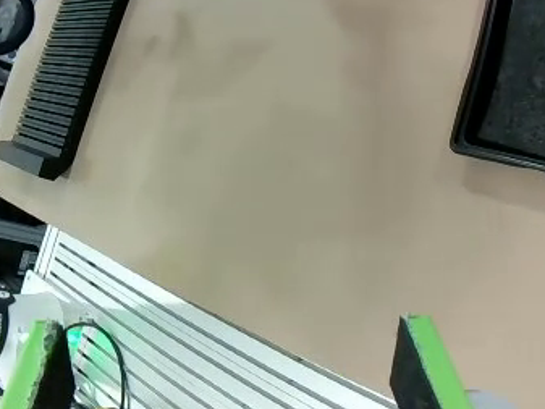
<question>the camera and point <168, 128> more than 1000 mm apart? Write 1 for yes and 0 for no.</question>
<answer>0</answer>
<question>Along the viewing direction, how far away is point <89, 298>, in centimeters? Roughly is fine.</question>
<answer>97 cm</answer>
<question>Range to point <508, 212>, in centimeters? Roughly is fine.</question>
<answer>43 cm</answer>
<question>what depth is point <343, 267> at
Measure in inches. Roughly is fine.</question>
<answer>20 in</answer>
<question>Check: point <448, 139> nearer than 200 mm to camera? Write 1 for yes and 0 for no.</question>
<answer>0</answer>
